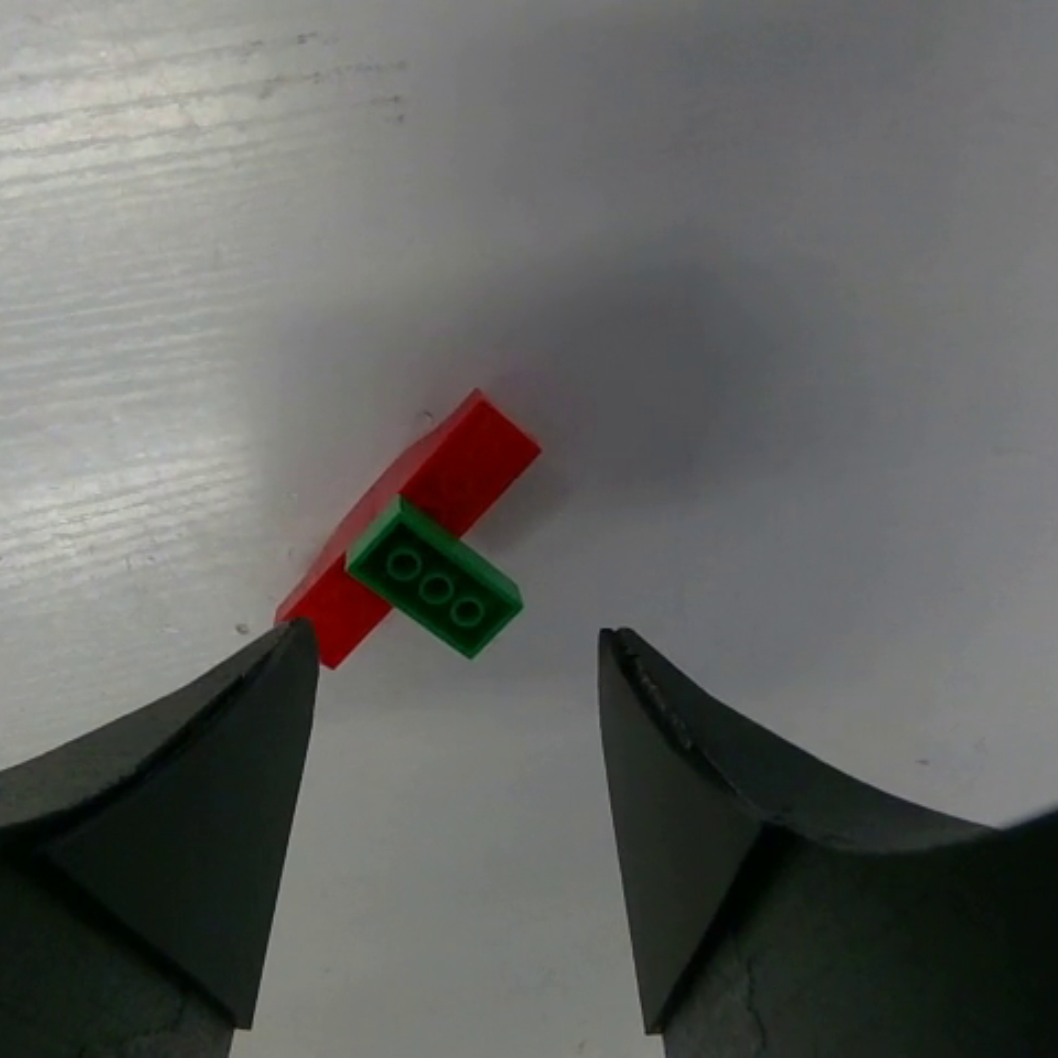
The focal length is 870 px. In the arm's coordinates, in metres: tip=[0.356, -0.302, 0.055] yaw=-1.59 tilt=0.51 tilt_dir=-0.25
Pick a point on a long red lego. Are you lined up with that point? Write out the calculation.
Long red lego: pixel (470, 461)
Going straight down, the gripper lands at: (446, 591)
Offset right in the image ≈ 0.005 m
Offset up in the image ≈ 0.023 m
Image right, in the arm's axes = (cos(yaw), sin(yaw)) = (cos(-1.59), sin(-1.59)) = (-0.019, -1.000)
Image up, in the arm's axes = (-sin(yaw), cos(yaw)) = (1.000, -0.019)
Move = offset right × image right + offset up × image up = 0.005 × (-0.019, -1.000) + 0.023 × (1.000, -0.019) = (0.023, -0.005) m
Goal = tip + move = (0.356, -0.302) + (0.023, -0.005) = (0.379, -0.307) m
Distance to move = √(0.023² + (-0.005)²) = 0.024 m
Lined up (within 0.02 m)? 0.024 ≥ 0.02, so no
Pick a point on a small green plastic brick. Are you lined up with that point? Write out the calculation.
Small green plastic brick: pixel (406, 556)
Going straight down, the gripper lands at: (446, 591)
Offset right in the image ≈ -0.008 m
Offset up in the image ≈ 0.006 m
Image right, in the arm's axes = (cos(yaw), sin(yaw)) = (cos(-1.59), sin(-1.59)) = (-0.019, -1.000)
Image up, in the arm's axes = (-sin(yaw), cos(yaw)) = (1.000, -0.019)
Move = offset right × image right + offset up × image up = -0.008 × (-0.019, -1.000) + 0.006 × (1.000, -0.019) = (0.006, 0.008) m
Goal = tip + move = (0.356, -0.302) + (0.006, 0.008) = (0.362, -0.294) m
Distance to move = √(0.006² + 0.008²) = 0.010 m
Lined up (within 0.02 m)? 0.010 < 0.02, so yes
